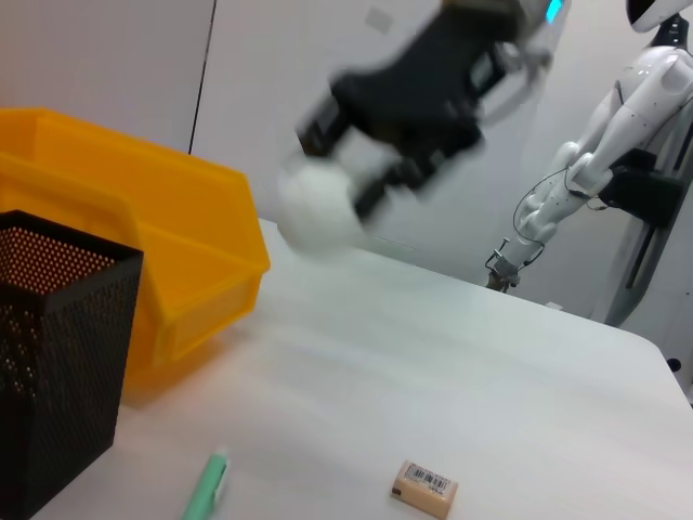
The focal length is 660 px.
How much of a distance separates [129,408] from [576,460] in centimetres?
29.4

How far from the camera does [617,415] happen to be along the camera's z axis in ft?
1.754

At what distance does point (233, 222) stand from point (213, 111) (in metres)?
0.379

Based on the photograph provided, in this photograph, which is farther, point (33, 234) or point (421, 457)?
point (421, 457)

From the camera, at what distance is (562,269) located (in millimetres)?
2328

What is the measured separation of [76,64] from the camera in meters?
0.580

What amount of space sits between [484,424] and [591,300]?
6.667 feet

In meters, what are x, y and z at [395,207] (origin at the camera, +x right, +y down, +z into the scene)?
(0.070, -0.069, 0.816)

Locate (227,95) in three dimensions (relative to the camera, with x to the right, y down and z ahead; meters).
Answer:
(-0.136, -0.205, 0.811)

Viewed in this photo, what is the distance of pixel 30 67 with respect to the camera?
52.8cm

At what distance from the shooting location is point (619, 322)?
6.373 feet

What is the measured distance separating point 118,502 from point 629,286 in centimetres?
184.6

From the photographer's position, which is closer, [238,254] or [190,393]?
[190,393]

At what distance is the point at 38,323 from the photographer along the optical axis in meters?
0.255

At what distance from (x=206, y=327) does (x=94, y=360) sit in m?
0.126

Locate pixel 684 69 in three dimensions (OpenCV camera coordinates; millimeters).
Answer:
(924, -516, 1779)

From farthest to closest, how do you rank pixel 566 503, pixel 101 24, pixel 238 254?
pixel 101 24, pixel 238 254, pixel 566 503

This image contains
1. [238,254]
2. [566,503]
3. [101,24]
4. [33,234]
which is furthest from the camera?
[101,24]

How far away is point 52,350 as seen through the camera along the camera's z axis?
0.267 metres

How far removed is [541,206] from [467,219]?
4.015ft

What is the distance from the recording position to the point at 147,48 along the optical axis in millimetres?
682

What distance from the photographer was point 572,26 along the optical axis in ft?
7.488

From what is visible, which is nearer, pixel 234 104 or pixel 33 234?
pixel 33 234
